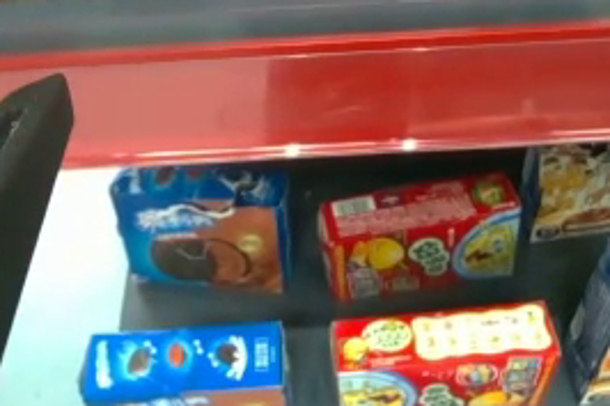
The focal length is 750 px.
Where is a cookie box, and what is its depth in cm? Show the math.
Position in the image: (468, 358)
Opposite edges: (339, 373), (558, 352)
Apparent size = sqrt((558 - 339)^2 + (373 - 352)^2) = 220 px
Real size: about 12.6 cm
Depth = focal length * real size / apparent size = 750 * 12.6 / 220 = 43.0 cm
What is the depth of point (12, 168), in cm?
10.3
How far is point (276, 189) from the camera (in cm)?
49.6
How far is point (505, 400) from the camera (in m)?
0.458
